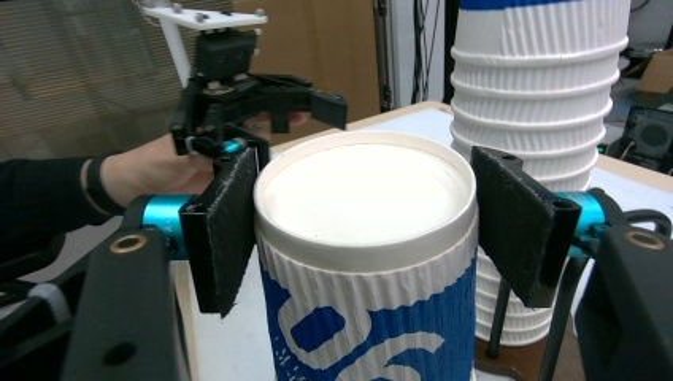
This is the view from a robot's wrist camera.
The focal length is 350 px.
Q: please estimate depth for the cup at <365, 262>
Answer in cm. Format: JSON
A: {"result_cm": 7.1}
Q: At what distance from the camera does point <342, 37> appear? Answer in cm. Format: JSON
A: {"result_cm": 188.6}
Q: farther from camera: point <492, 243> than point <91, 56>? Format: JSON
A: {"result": false}
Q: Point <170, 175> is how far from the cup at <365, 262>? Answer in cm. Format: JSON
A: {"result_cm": 26.5}
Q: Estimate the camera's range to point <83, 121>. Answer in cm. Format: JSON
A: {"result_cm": 212.2}
